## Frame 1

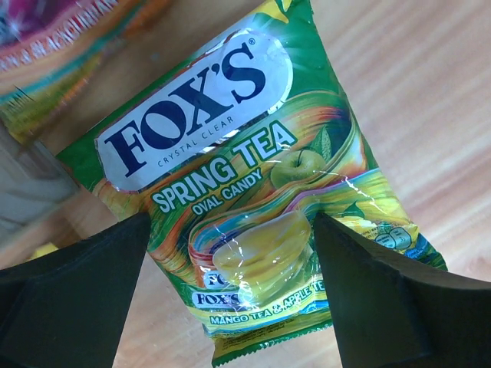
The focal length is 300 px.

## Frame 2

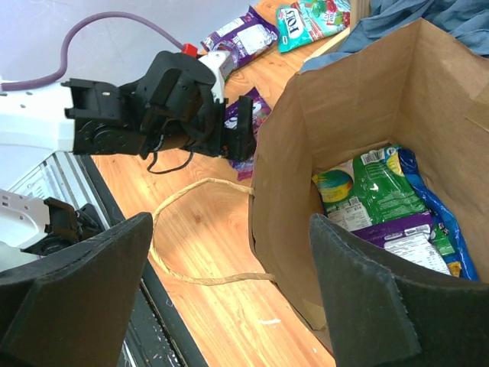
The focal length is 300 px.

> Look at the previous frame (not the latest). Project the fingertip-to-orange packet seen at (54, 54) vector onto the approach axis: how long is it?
Around 3.3 centimeters to go.
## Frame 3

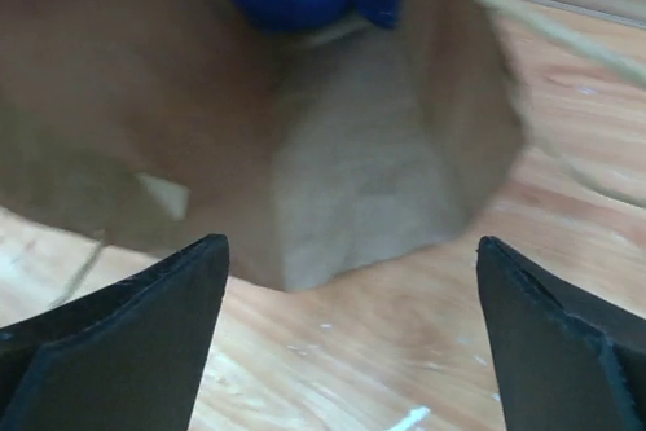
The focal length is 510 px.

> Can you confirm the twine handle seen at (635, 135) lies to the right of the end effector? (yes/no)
Yes.
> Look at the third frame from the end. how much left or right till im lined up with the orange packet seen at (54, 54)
Roughly 6.9 centimeters left for the orange packet seen at (54, 54).
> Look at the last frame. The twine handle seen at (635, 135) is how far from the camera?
Its depth is about 31.7 centimeters.
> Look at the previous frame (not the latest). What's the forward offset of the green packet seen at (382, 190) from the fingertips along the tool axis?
The green packet seen at (382, 190) is 17.2 centimeters ahead.
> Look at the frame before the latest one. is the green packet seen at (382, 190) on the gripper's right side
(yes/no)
Yes.
